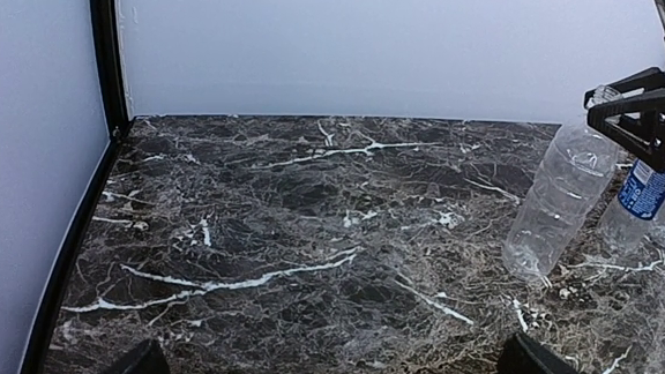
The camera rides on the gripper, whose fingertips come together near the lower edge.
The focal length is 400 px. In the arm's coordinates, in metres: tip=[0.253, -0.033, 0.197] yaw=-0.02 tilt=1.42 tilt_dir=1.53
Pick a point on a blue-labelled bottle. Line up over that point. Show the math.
Blue-labelled bottle: at (642, 193)
Spot straight below the gripper: below the picture
Offset right in the picture ≈ 0.373 m
Offset up in the picture ≈ 0.223 m
Picture right, in the arm's axes = (cos(yaw), sin(yaw)) = (cos(-0.02), sin(-0.02)) = (1.000, -0.020)
Picture up, in the arm's axes = (-sin(yaw), cos(yaw)) = (0.020, 1.000)
Move = offset right × picture right + offset up × picture up = 0.373 × (1.000, -0.020) + 0.223 × (0.020, 1.000) = (0.377, 0.216) m
Target = tip + move = (0.253, -0.033) + (0.377, 0.216) = (0.630, 0.183) m
Length of the move = √(0.377² + 0.216²) = 0.434 m
Lined up to begin with (within 0.02 m)? 0.434 ≥ 0.02, so no
